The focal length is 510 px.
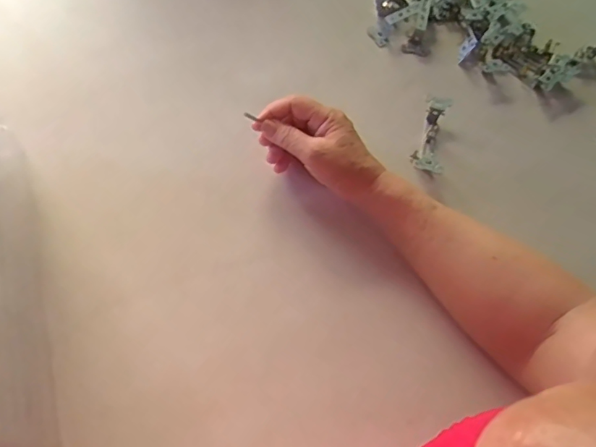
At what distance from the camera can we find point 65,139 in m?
0.577

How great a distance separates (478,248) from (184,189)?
0.309 meters

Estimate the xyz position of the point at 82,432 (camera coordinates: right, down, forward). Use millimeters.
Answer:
(-179, 174, 427)

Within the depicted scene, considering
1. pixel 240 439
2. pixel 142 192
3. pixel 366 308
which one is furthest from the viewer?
pixel 142 192

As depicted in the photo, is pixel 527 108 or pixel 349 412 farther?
pixel 527 108

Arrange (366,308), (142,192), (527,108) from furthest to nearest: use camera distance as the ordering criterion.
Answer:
(527,108)
(142,192)
(366,308)

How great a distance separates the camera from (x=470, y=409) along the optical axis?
0.469 meters

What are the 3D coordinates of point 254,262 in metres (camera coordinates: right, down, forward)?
(-0.044, 0.040, 0.527)

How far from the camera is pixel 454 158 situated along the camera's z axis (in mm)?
604

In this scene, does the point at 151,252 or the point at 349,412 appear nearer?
the point at 349,412

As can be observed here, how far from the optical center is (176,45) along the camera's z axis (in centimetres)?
66.2

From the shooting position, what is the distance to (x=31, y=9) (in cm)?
64.3

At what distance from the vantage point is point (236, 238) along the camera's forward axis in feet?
1.754

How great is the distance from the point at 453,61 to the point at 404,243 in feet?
0.964

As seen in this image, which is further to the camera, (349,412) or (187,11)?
(187,11)

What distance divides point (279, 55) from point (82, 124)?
10.13 inches

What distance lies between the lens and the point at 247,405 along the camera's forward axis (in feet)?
1.541

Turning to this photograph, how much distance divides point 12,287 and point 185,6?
1.426ft

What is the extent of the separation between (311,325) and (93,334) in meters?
0.203

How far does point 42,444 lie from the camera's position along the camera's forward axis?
403 mm

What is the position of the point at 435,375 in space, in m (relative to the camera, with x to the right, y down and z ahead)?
(0.130, 0.143, 0.481)

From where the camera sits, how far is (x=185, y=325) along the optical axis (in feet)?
1.624

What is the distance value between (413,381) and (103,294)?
30.5 centimetres
